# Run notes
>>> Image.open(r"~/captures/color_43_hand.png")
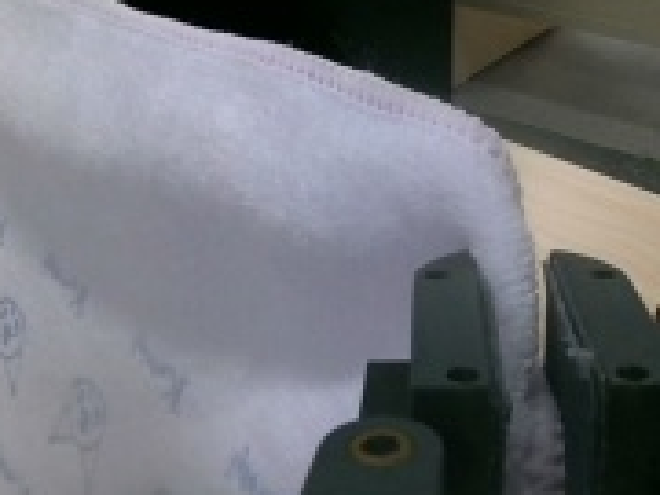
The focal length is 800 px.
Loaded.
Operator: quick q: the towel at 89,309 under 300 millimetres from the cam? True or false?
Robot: true
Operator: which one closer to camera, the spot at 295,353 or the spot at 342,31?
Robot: the spot at 295,353
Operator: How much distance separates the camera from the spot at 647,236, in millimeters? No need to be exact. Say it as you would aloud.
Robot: four hundred forty-six millimetres
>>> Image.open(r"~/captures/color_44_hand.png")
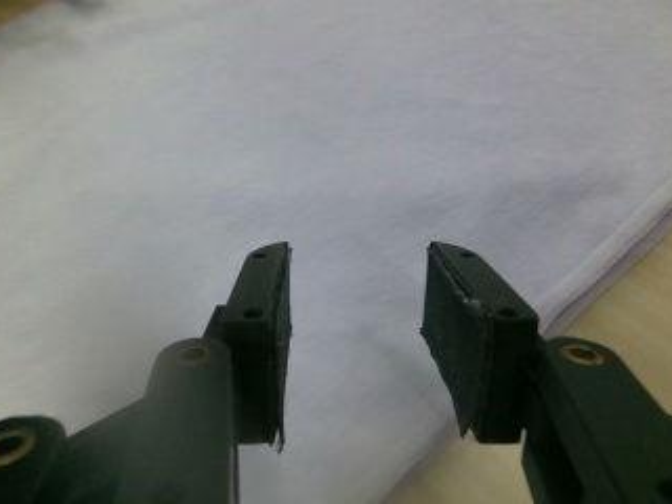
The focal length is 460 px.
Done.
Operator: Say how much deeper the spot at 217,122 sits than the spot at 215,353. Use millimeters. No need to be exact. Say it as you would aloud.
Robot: one hundred fifty-three millimetres
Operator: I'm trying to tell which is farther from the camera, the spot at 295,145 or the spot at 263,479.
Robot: the spot at 295,145
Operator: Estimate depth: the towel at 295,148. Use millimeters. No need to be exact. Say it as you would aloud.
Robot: two hundred six millimetres
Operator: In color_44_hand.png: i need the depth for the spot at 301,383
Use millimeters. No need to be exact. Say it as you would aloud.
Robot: one hundred fifty-one millimetres
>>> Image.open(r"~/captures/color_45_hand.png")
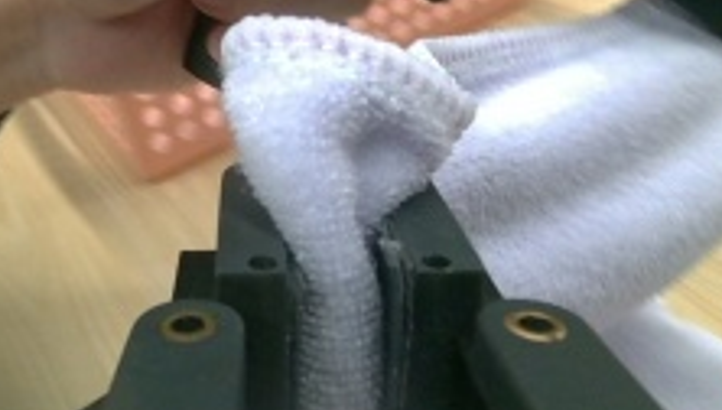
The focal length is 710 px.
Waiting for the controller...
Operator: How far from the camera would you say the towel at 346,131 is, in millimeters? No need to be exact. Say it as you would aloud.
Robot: ninety-four millimetres
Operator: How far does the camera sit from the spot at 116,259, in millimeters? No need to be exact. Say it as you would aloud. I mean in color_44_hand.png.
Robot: one hundred eighty-nine millimetres
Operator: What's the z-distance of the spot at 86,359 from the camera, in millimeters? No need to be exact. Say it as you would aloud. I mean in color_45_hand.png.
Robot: two hundred seventy millimetres
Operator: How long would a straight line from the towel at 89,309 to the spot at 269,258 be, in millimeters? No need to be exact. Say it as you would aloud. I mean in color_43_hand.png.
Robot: sixty-five millimetres
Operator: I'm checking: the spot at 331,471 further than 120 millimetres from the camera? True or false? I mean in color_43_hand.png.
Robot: false
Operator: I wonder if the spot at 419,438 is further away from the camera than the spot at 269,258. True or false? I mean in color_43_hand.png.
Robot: false
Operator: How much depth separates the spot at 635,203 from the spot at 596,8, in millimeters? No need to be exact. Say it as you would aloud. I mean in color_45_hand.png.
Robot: three hundred thirty-four millimetres
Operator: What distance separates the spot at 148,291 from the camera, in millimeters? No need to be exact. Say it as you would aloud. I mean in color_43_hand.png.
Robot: one hundred ninety-three millimetres
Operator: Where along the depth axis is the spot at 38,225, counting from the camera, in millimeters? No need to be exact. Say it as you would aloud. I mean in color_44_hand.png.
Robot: two hundred five millimetres
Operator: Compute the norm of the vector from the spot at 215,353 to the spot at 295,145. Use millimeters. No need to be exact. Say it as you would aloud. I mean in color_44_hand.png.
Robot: one hundred fifty-one millimetres
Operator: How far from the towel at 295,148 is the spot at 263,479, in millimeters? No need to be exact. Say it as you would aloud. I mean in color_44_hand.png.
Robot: one hundred thirty-five millimetres
